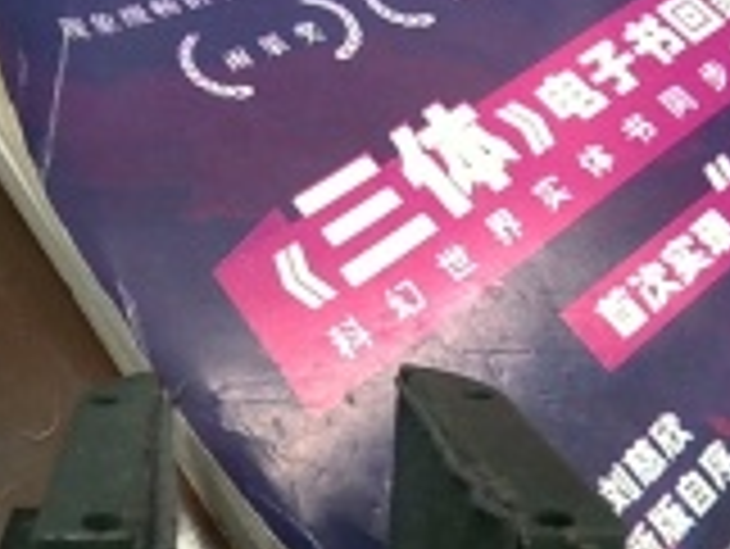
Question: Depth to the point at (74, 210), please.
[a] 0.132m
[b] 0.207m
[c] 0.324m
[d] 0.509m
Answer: [a] 0.132m

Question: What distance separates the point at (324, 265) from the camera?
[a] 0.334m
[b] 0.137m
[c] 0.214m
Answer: [b] 0.137m

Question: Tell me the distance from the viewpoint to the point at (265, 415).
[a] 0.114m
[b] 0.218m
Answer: [a] 0.114m

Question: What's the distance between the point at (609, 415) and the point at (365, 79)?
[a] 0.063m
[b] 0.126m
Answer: [a] 0.063m

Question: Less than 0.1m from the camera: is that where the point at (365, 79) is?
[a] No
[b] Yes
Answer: [a] No

